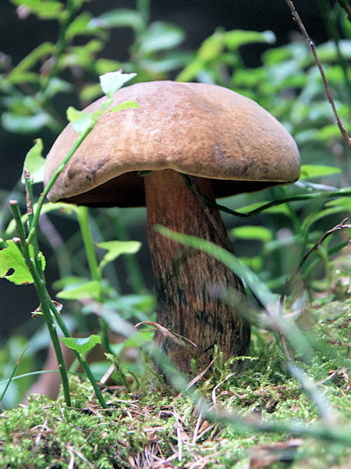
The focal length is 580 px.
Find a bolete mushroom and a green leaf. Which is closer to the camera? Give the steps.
Bolete mushroom: at (213, 173), depth ≈ 23.8 cm
Green leaf: at (43, 210), depth ≈ 30.5 cm
Compare the depths: 23.8 < 30.5
Closer to the camera: bolete mushroom
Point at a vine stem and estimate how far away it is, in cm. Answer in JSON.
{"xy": [40, 295], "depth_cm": 22.0}
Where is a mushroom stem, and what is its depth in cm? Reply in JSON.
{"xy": [191, 273], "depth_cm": 28.0}
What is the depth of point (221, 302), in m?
0.28
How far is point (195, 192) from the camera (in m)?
0.28
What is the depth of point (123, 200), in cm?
34.1
